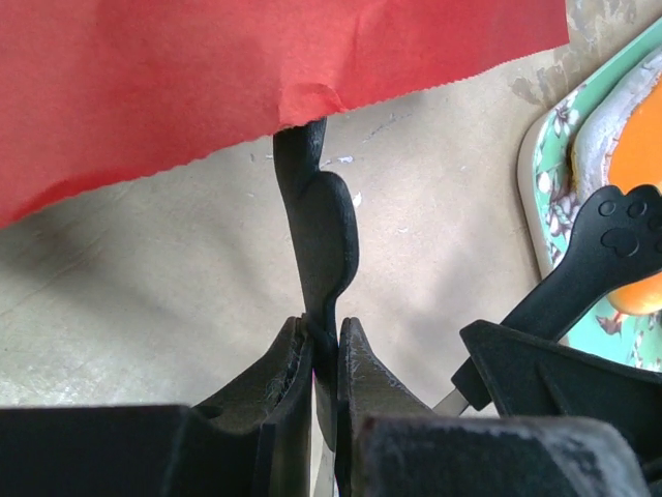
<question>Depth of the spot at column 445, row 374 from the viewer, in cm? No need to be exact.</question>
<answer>about 29cm</answer>
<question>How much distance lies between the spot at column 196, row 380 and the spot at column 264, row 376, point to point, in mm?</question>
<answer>about 121mm</answer>
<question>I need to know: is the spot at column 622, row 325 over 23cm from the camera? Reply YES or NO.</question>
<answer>YES</answer>
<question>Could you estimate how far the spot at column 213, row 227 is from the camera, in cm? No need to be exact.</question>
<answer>about 19cm</answer>
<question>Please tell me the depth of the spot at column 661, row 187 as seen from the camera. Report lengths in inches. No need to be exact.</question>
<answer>about 14in</answer>
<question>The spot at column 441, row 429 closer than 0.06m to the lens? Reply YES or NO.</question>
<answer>YES</answer>
